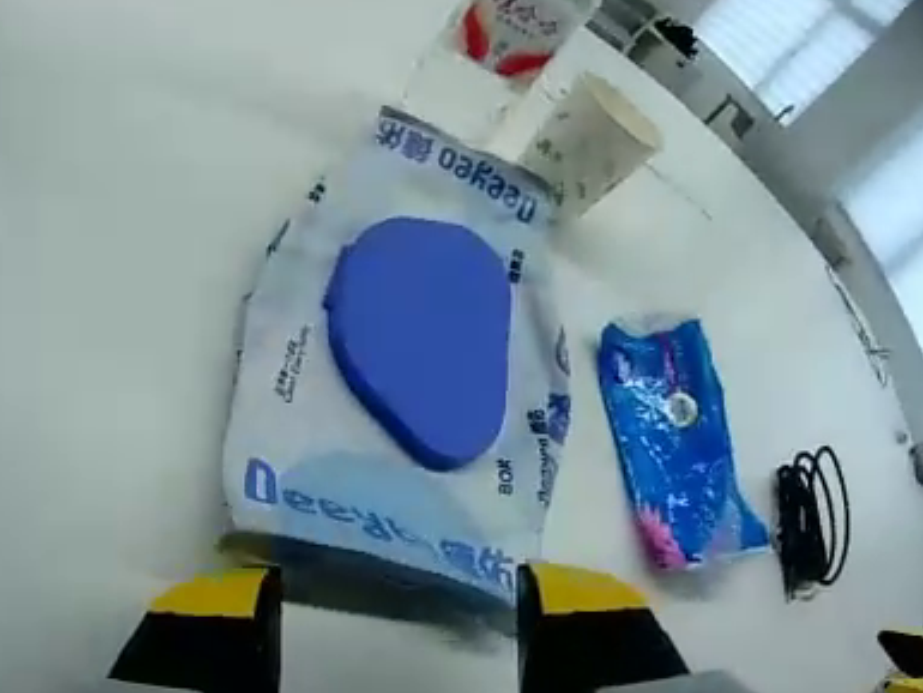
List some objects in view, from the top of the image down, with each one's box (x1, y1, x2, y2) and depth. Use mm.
paper cup: [518, 72, 662, 221]; 235 mm
white plastic package: [223, 108, 571, 619]; 126 mm
blue plastic object: [324, 216, 511, 472]; 183 mm
blue tissue pack: [597, 319, 770, 571]; 238 mm

